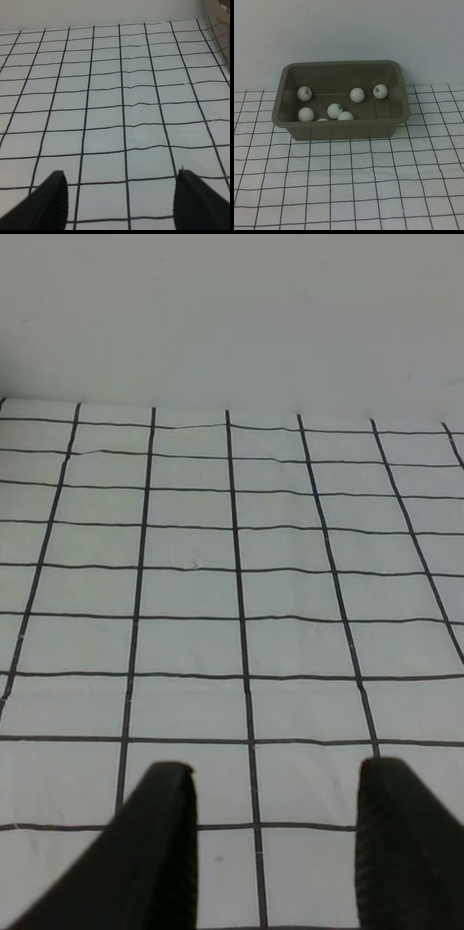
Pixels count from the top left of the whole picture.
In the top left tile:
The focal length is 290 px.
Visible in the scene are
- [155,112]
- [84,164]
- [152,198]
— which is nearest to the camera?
[152,198]

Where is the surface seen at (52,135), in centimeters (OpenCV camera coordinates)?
(-7.2, 2.3, 33.2)

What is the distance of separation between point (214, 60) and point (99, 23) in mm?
232

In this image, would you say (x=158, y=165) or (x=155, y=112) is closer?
(x=158, y=165)

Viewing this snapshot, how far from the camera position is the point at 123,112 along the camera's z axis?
35.5cm

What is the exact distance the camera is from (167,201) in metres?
0.26

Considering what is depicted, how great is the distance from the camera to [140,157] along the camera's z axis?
29.8 cm

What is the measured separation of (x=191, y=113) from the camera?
1.133ft

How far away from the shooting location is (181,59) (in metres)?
0.44

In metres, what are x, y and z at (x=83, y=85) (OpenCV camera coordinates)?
(-0.044, -0.041, 0.404)

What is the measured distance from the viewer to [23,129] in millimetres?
343

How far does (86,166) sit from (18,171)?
69 millimetres

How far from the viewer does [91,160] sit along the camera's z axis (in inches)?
11.80

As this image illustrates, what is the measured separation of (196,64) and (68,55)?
201 millimetres

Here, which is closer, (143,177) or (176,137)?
(143,177)

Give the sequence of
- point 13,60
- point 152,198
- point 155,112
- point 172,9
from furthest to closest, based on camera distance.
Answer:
point 172,9 > point 13,60 > point 155,112 > point 152,198

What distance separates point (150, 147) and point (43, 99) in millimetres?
165

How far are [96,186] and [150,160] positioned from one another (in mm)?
62

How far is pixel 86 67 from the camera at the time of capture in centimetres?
43.9

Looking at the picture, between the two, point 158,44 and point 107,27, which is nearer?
point 158,44

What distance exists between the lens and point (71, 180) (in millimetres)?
282

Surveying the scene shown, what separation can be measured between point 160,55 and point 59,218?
38.4 centimetres

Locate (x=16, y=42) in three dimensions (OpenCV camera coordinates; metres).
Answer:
(-0.174, -0.128, 0.515)
